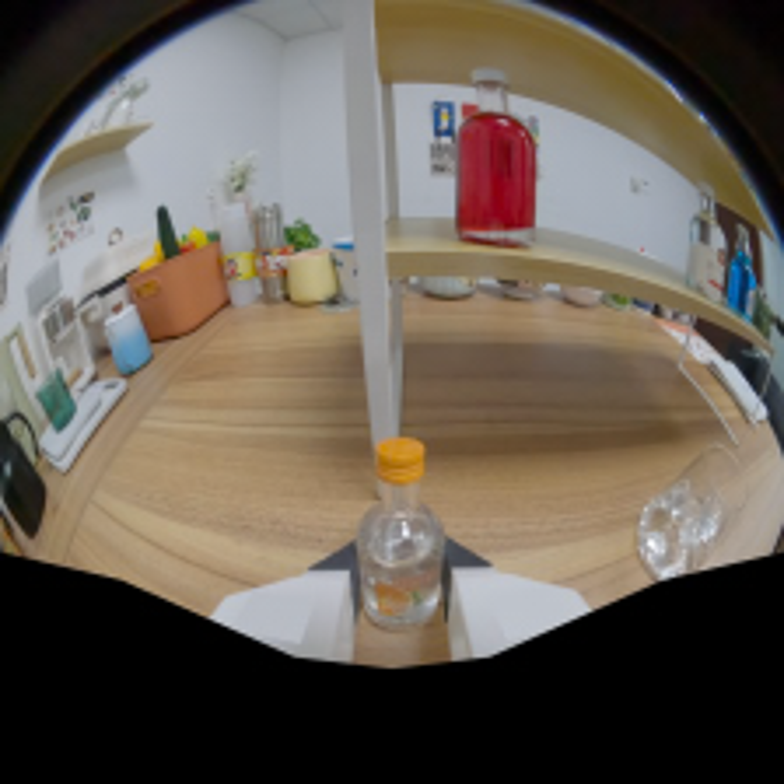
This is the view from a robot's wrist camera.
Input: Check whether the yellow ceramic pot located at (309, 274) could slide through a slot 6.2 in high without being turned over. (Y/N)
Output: Y.
